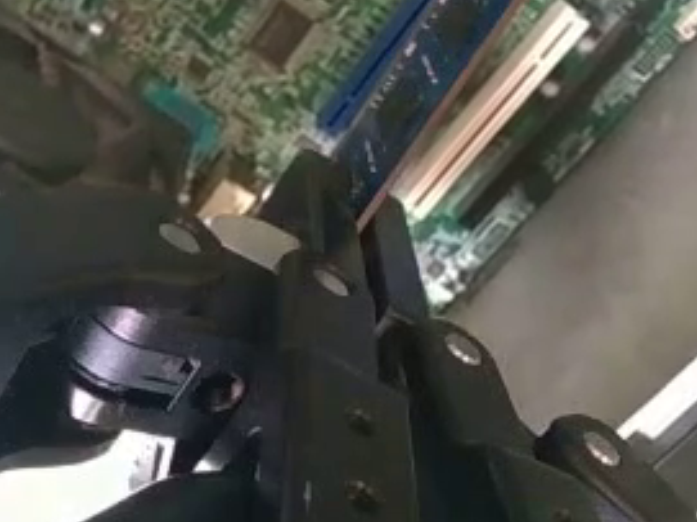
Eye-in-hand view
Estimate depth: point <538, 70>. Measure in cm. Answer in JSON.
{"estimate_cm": 32.9}
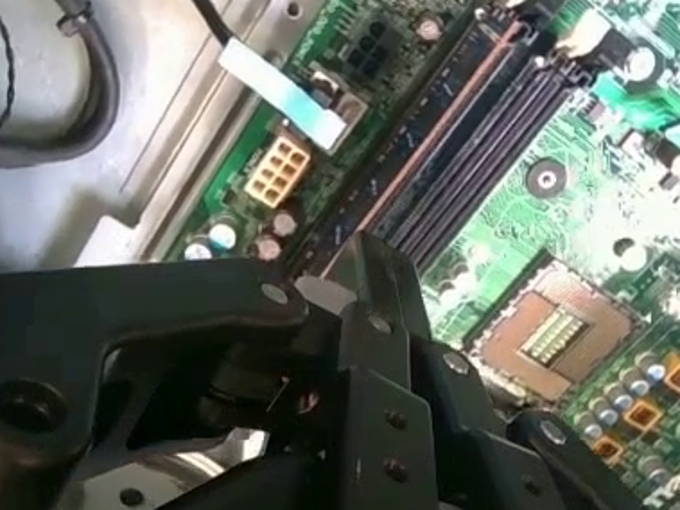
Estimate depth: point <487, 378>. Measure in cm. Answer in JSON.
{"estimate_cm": 23.4}
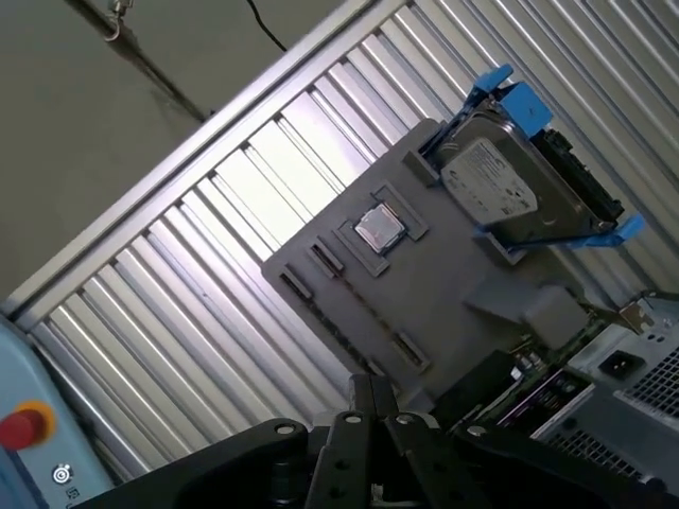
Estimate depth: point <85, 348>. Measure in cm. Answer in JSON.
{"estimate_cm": 37.4}
